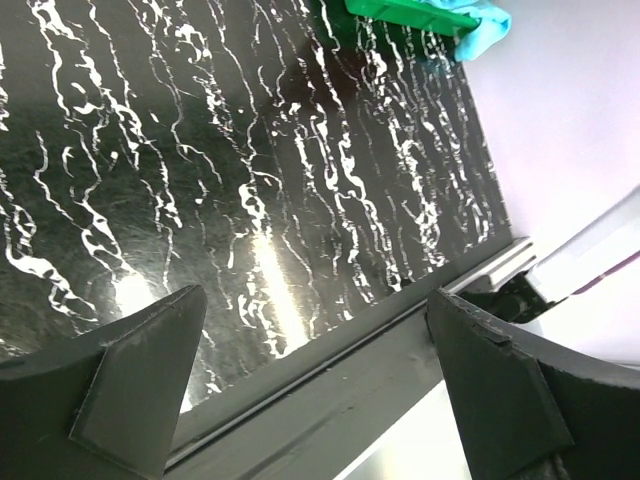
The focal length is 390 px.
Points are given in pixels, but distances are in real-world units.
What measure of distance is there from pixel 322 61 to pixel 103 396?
0.559 meters

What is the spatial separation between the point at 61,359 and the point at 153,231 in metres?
0.333

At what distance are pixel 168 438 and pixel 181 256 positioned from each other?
0.994ft

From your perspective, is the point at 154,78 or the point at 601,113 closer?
the point at 154,78

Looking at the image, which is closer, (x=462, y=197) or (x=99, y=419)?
(x=99, y=419)

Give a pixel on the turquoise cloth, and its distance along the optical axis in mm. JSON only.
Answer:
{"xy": [487, 29], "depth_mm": 724}

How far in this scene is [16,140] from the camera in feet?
1.075

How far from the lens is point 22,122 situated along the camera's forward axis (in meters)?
0.332

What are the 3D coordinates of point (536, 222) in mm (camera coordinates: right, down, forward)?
(466, -46, 839)

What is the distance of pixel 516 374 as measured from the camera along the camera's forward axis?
0.083m

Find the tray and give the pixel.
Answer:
(410,14)

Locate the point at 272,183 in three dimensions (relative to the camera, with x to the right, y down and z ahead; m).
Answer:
(-0.060, -0.073, 0.476)

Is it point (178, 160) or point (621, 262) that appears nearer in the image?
point (178, 160)

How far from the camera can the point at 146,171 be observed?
0.389m

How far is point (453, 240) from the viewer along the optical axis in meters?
0.684

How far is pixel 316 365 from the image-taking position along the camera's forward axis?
1.577ft

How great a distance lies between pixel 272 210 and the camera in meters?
0.471

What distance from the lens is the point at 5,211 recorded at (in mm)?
317

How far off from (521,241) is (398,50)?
0.477 metres
